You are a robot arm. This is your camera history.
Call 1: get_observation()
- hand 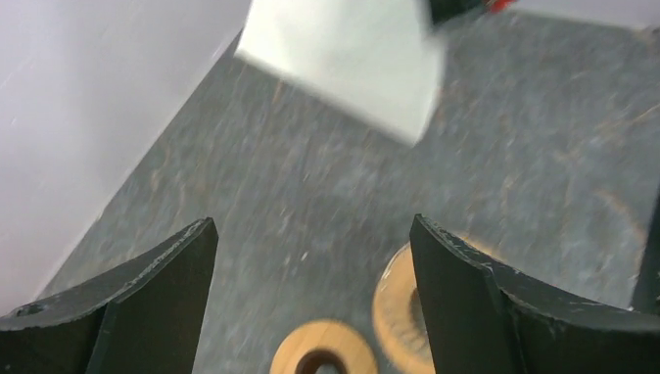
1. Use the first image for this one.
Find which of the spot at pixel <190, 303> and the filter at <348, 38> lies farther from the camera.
filter at <348, 38>
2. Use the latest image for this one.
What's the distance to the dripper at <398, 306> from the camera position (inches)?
14.2
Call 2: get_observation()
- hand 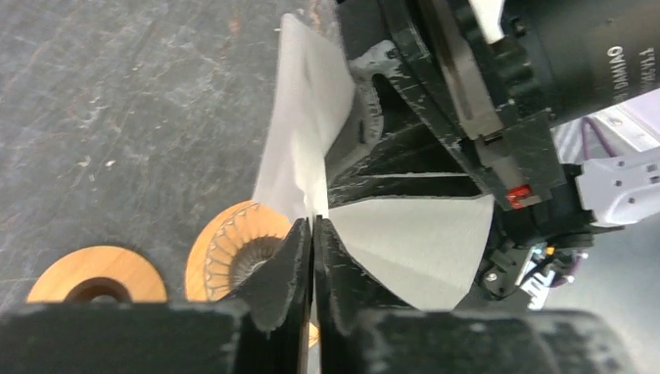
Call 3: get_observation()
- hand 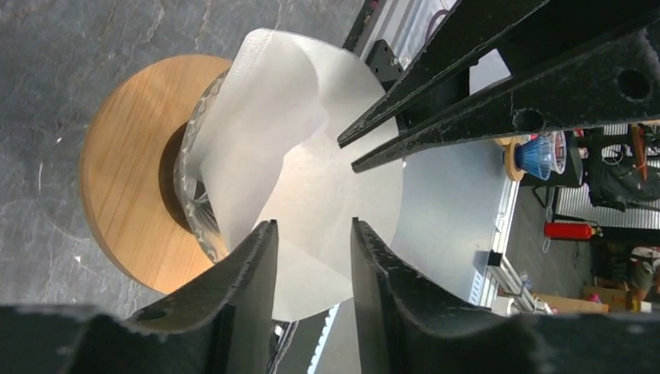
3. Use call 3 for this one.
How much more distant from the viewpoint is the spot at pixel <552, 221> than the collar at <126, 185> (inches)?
154.7
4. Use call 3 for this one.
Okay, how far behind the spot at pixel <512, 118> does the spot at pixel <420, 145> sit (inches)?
1.1
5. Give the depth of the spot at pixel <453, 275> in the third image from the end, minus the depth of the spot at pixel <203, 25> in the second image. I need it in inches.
-16.3
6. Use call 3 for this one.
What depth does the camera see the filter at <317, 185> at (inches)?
7.3
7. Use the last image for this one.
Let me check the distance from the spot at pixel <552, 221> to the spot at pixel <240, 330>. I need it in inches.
180.5
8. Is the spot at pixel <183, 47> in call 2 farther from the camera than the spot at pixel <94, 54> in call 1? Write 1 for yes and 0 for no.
0
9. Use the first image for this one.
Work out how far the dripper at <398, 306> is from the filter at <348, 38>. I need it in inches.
9.3
